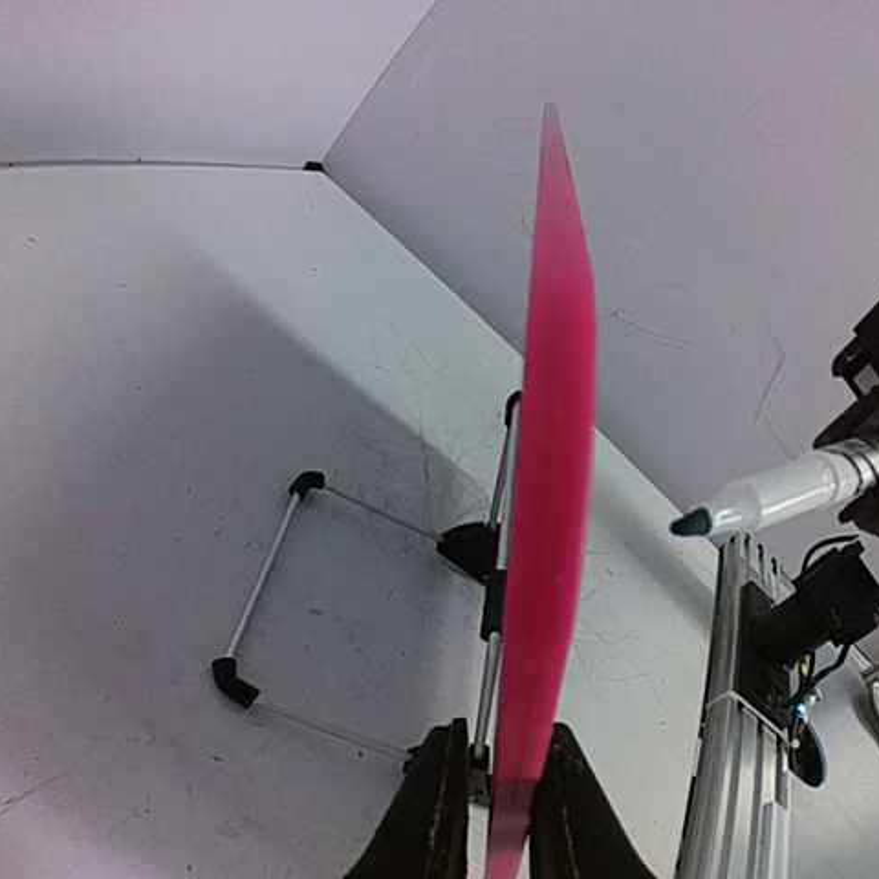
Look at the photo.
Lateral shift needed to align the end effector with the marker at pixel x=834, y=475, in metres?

0.053 metres right

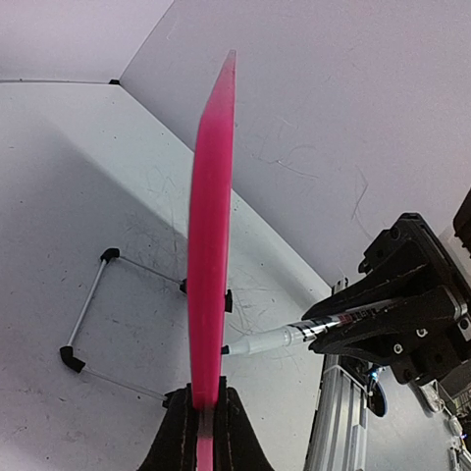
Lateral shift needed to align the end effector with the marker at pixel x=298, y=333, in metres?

0.041 metres right

